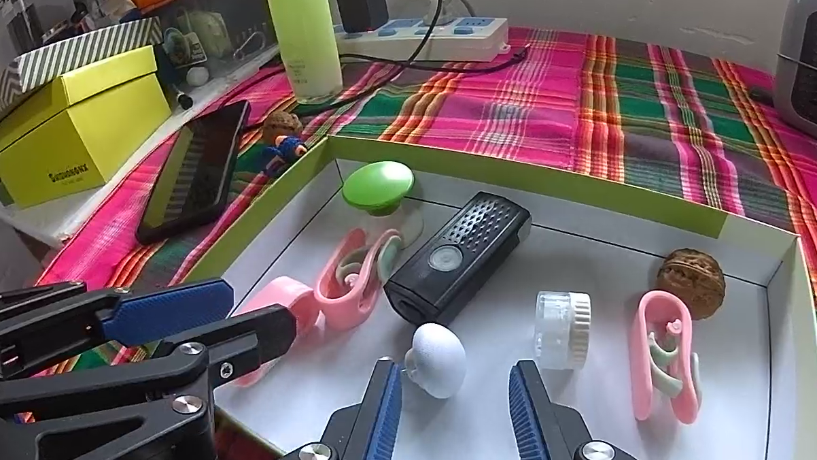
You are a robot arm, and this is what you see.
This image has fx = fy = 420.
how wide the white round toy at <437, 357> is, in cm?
2.1
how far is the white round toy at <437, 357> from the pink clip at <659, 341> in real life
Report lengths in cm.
8.0
